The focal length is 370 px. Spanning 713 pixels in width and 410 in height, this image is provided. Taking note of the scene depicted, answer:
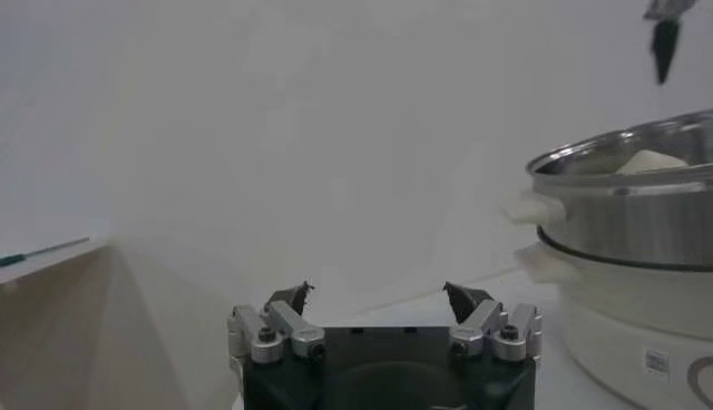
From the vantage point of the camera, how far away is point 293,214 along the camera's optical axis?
26.51 inches

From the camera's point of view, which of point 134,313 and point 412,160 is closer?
point 412,160

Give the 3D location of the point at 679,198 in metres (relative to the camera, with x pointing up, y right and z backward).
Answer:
(0.005, 0.221, -0.250)

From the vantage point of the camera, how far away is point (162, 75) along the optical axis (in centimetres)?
62.9

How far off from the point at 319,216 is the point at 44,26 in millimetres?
565

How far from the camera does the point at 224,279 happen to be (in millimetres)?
700

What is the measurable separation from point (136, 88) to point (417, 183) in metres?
0.52

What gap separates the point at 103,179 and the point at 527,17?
800mm

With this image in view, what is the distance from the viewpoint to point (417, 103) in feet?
2.08

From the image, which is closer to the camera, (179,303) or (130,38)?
(130,38)

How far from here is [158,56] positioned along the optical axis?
62.3cm

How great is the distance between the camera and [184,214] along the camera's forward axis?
676 millimetres

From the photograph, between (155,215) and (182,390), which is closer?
(155,215)

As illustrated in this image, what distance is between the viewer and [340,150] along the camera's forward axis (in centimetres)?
65.1

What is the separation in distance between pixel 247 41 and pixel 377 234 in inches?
15.85

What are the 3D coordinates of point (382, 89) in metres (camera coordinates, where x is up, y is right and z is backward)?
(0.201, 0.042, -0.631)

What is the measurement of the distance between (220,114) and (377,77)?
0.28 meters

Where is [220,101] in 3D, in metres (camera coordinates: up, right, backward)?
(0.182, -0.241, -0.637)

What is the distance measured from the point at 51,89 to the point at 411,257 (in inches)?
27.74

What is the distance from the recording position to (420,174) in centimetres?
65.9

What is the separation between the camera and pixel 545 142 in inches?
25.64
